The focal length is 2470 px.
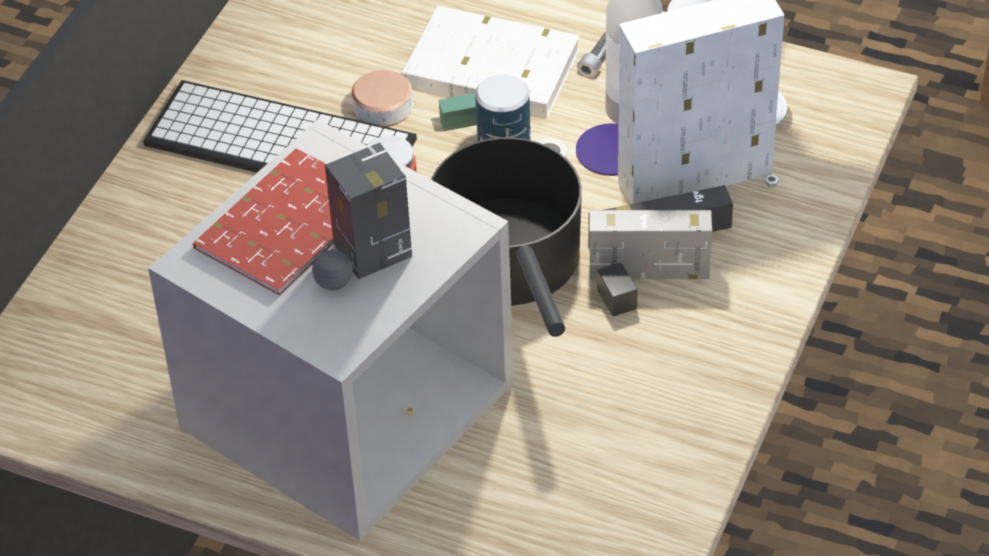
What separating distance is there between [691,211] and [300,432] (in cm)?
62.9

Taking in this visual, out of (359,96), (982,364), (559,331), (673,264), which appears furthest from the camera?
(982,364)

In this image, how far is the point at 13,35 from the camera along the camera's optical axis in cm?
497.0

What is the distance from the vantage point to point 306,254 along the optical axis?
2.88 meters

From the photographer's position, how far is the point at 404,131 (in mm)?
3428

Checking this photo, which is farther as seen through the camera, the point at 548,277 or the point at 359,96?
the point at 359,96

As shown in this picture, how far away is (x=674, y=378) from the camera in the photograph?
313.3 cm

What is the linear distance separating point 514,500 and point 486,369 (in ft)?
0.64

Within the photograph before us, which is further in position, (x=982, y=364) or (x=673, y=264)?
(x=982, y=364)

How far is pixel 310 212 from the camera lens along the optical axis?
9.580 feet

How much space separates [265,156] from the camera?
339.9cm

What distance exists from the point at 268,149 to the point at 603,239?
51.7cm

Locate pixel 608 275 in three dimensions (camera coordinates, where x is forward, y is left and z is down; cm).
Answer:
(320.2, -14.8, -0.4)

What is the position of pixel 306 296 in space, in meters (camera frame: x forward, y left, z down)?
(2.844, 0.217, 0.021)

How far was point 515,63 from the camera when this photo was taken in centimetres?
349.2

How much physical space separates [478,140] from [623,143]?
21.8cm

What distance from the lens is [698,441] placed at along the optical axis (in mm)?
3064
